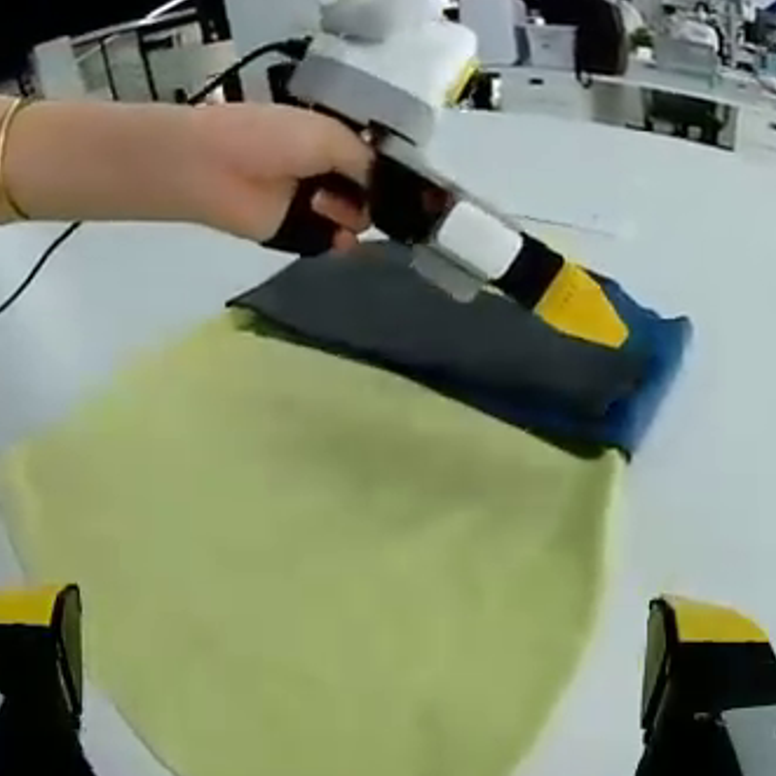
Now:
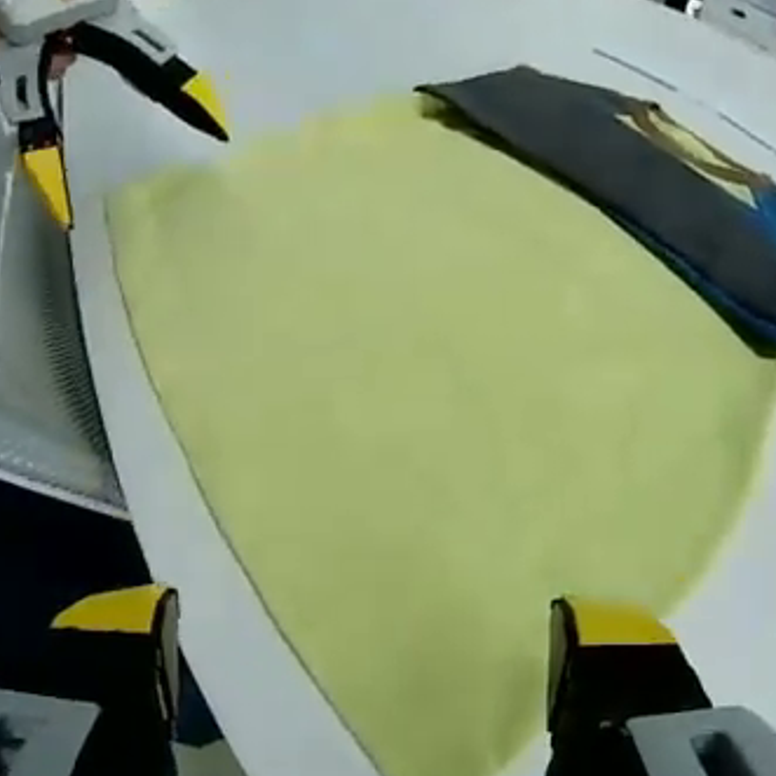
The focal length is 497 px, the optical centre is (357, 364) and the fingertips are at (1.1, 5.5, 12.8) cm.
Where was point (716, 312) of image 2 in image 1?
[530, 434]
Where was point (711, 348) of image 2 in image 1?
[531, 473]
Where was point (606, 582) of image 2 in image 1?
[483, 710]
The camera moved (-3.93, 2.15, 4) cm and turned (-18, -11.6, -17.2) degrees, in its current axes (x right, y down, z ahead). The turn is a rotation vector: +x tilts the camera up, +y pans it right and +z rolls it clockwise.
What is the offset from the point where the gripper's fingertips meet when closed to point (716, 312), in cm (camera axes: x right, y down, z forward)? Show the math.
Match in image 1: (530, 434)
Lens distortion: too large to triangulate
Depth ≈ 20.6 cm
Right of the camera ≈ 18.5 cm
Down from the camera ≈ -2.7 cm
Offset = (right, down, depth) - fingertips = (18.5, -2.7, 20.6) - (1.1, 5.5, 12.8) = (17.4, -8.2, 7.8) cm
Is that point where the fingertips would close? no
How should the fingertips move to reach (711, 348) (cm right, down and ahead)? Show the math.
Match in image 1: (531, 473)
Lens distortion: too large to triangulate
Depth ≈ 19.3 cm
Right of the camera ≈ 16.9 cm
Down from the camera ≈ -0.8 cm
Offset = (right, down, depth) - fingertips = (16.9, -0.8, 19.3) - (1.1, 5.5, 12.8) = (15.8, -6.3, 6.5) cm
Is that point where the fingertips would close? no
